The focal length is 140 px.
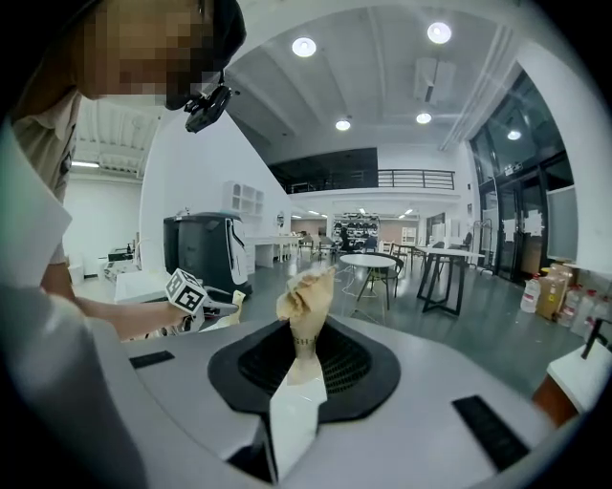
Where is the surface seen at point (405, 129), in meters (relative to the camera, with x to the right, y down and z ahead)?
(4.068, -4.760, 4.441)

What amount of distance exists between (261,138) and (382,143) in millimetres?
6059

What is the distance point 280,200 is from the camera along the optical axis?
176.69 inches

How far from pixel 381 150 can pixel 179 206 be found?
720.0 cm

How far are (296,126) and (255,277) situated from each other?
7141 mm

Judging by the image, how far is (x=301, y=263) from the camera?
164.96 inches

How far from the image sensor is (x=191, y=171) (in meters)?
1.90

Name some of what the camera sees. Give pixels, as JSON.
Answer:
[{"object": "tan stick", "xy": [307, 314]}]

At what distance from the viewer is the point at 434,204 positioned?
15.802 feet

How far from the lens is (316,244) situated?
539.8cm

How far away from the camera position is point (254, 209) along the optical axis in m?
3.28

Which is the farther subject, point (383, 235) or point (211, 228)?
point (383, 235)

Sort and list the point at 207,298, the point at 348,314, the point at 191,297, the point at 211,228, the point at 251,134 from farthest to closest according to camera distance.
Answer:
the point at 251,134 > the point at 348,314 > the point at 211,228 > the point at 207,298 > the point at 191,297

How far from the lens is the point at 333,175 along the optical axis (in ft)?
21.20

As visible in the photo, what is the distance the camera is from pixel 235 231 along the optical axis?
1551 mm

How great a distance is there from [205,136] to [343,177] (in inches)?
230.51

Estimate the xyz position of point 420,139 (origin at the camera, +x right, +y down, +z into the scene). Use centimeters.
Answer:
(464.7, -429.6, 436.3)

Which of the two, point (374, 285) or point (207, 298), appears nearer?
point (207, 298)
